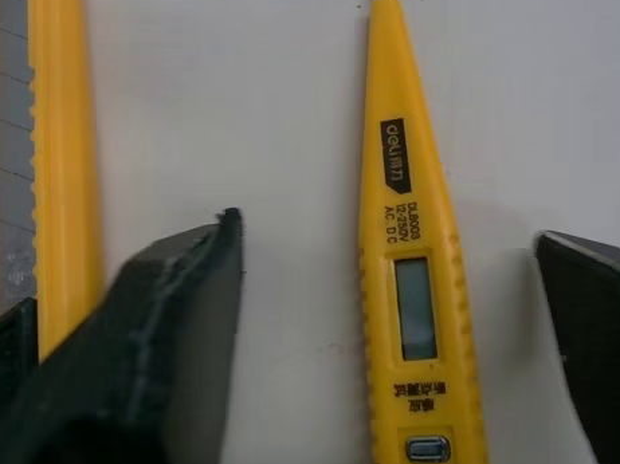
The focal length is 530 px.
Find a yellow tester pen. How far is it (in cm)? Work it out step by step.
Position in the image: (409, 295)
Opposite edges: (360, 254), (457, 245)
Apparent size = √((457 − 360)² + (254 − 245)²) = 97 px
True size ≈ 1.7 cm
Depth = focal length × true size / apparent size = 530 × 1.7 / 97 = 9.3 cm
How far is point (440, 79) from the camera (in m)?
0.110
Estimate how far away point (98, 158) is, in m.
0.109
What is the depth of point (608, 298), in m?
0.072
